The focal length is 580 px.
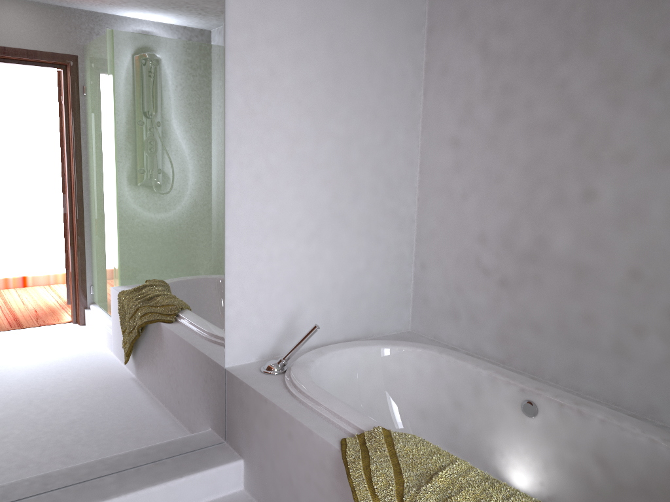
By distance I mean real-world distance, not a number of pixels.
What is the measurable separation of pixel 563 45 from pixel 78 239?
191cm

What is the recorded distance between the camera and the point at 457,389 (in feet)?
8.19

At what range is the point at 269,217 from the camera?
2430 millimetres

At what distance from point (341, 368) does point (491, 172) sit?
1081mm

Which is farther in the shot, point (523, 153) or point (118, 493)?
point (523, 153)

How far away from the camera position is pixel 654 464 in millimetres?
1824

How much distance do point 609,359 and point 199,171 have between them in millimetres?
1681

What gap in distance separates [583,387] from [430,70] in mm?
1574

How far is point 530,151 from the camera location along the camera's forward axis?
2355 millimetres

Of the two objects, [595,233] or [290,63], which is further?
[290,63]

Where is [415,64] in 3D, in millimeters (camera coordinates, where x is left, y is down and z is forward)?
(-383, -893, 2773)

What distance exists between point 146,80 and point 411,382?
1.68 metres

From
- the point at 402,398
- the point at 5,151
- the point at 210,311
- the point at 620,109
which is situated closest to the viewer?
the point at 5,151

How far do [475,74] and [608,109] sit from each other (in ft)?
2.16

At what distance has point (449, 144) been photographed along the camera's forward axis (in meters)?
2.71

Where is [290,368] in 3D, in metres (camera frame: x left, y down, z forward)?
(0.18, 0.47, 2.33)

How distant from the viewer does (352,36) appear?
2.54 m

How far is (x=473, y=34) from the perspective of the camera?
2.55m

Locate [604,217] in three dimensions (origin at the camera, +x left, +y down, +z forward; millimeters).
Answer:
(-984, -123, 2121)

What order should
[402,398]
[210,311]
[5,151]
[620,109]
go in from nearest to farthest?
[5,151]
[620,109]
[210,311]
[402,398]

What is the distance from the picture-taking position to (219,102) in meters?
2.21

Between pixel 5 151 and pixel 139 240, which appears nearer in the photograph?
pixel 5 151

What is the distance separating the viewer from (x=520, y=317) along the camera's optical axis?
245 centimetres
